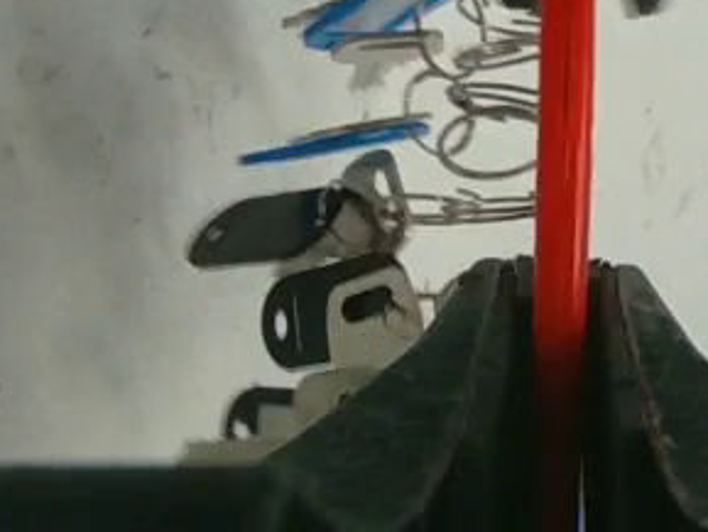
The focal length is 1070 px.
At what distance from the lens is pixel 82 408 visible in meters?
0.297

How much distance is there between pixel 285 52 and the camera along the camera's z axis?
312 mm

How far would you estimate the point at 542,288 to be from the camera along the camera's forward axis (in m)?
0.121

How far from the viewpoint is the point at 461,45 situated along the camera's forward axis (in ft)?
1.167

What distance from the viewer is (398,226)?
0.354 metres

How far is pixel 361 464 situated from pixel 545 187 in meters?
0.053

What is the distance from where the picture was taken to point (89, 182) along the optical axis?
283 millimetres

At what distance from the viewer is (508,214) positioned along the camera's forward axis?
390 mm

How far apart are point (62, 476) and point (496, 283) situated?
95 mm

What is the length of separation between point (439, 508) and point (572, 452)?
0.060m

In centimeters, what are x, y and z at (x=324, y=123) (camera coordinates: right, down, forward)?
(-0.8, -4.3, 32.7)

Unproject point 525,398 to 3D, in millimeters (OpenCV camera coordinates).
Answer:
(19, 15, 119)

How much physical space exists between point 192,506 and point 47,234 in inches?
9.97

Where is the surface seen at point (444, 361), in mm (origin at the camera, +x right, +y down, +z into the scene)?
(9, 9, 102)

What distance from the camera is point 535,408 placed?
120 mm

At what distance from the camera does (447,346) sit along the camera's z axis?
0.348ft
